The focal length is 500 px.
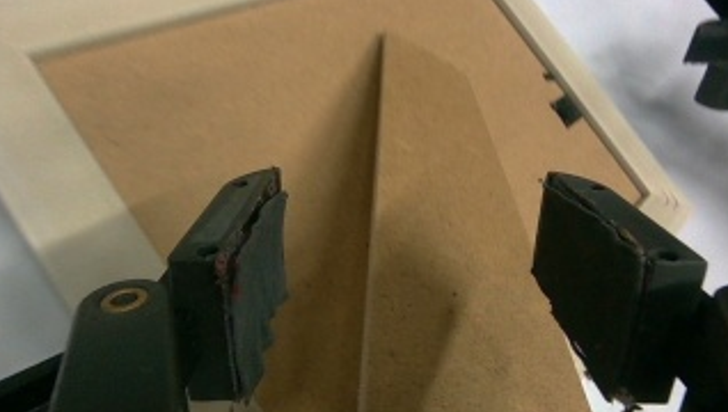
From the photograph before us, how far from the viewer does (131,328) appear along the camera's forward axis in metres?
0.062

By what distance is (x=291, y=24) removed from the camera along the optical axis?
0.187 m

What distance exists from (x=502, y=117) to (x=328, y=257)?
111 millimetres

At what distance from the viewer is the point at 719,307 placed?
0.066m

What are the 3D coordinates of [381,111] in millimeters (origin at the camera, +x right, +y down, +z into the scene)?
(6, -34, 175)

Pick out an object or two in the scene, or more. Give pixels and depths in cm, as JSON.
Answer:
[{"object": "cardboard stand", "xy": [454, 296], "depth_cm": 13.2}]

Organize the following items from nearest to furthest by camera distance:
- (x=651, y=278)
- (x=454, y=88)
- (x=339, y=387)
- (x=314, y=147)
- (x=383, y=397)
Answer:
(x=651, y=278), (x=383, y=397), (x=339, y=387), (x=314, y=147), (x=454, y=88)

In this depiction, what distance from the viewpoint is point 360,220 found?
169 millimetres

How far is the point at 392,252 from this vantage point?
0.425ft

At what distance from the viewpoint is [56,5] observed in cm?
14.6

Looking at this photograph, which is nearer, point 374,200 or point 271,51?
point 374,200

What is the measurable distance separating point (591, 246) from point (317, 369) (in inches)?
3.12

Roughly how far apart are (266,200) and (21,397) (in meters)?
0.048

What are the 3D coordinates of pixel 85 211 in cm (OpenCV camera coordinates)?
(-7.2, 0.1, 12.9)

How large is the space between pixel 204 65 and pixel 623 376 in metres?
0.147

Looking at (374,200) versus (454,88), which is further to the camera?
(454,88)

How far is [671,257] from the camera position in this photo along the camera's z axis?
0.072 m

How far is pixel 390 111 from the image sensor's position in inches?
6.93
